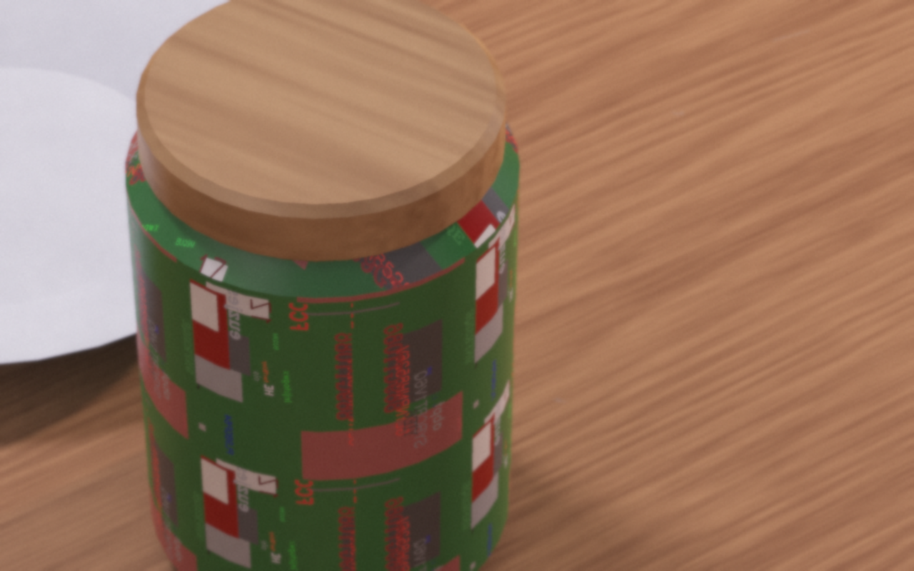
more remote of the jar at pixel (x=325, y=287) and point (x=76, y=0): Point (x=76, y=0)
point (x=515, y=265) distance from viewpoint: 26.0in
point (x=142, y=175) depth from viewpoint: 25.2in
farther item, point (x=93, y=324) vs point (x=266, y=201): Point (x=93, y=324)
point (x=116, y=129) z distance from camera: 32.0in
